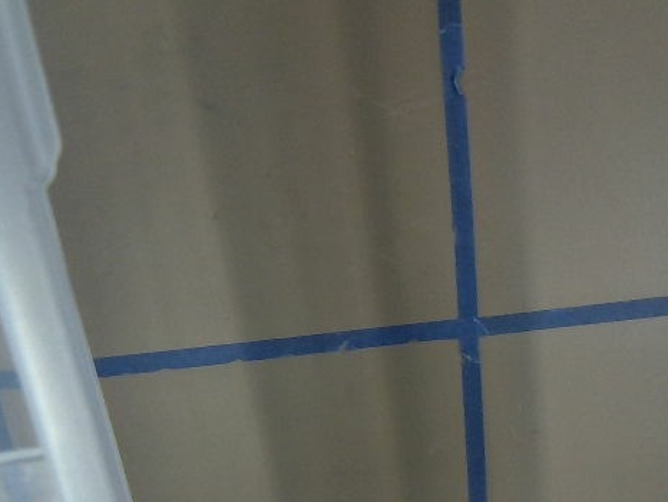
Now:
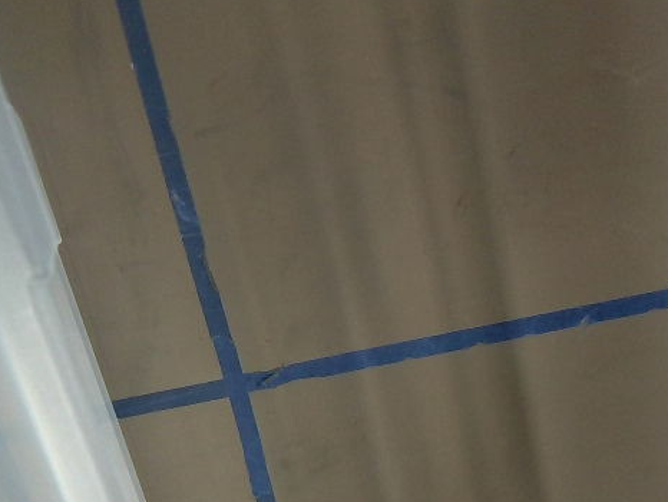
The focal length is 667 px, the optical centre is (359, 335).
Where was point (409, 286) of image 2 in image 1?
[165, 296]
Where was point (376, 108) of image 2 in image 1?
[129, 113]
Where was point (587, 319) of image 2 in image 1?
[346, 344]
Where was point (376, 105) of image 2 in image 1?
[128, 111]
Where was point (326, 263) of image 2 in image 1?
[78, 265]
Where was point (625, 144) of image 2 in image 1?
[384, 175]
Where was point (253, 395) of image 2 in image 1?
[3, 392]
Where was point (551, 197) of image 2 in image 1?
[309, 220]
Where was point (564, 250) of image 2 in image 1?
[322, 274]
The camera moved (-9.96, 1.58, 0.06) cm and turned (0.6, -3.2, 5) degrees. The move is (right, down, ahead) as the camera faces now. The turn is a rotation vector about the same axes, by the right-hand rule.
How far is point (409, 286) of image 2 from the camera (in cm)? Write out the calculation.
Match in image 1: (165, 296)
Lens distortion: small
With the camera's turn undone = (165, 296) rotated by (-0.6, 3.2, -5) degrees = (203, 319)
Parallax in x = 203 - 409 = -206 px
Pixels from centre = 203 - 359 = -156 px
Depth = (focal length · move right - pixels from centre · move ahead) / parallax = (667 · (-9.96) - (-156) · 0.06) / (-206) = (-6643.32 - (-9.36)) / (-206) = -6633.96 / (-206) = 32.2 cm
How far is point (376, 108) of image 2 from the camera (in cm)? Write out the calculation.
Match in image 1: (129, 113)
Lens distortion: small
With the camera's turn undone = (129, 113) rotated by (-0.6, 3.2, -5) degrees = (153, 143)
Parallax in x = 153 - 376 = -223 px
Pixels from centre = 153 - 359 = -206 px
Depth = (focal length · move right - pixels from centre · move ahead) / parallax = (667 · (-9.96) - (-206) · 0.06) / (-223) = (-6643.32 - (-12.36)) / (-223) = -6630.96 / (-223) = 29.7 cm
